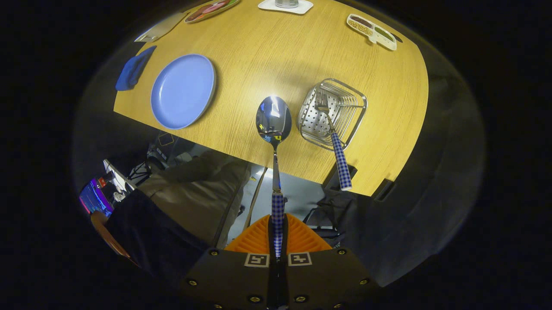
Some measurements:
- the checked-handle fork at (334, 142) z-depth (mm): 192
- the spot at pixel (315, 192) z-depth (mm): 1201
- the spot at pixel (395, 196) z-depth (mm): 362
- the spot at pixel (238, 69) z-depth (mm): 225
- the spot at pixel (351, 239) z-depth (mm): 657
